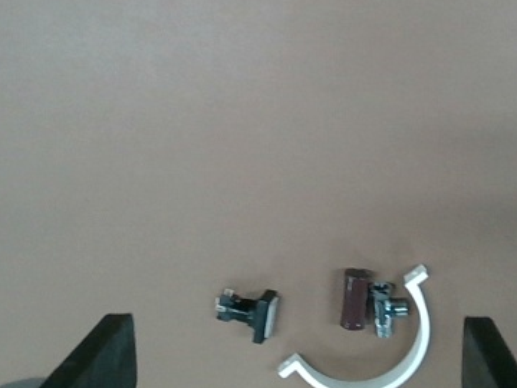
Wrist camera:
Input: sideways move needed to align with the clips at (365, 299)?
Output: The lateral move that lines the hand up with the clips at (365, 299) is 1.7 inches right.
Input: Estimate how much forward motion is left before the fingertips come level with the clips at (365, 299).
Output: Along the gripper's pointing direction, the clips at (365, 299) lie ahead of the fingertips by 16.6 inches.
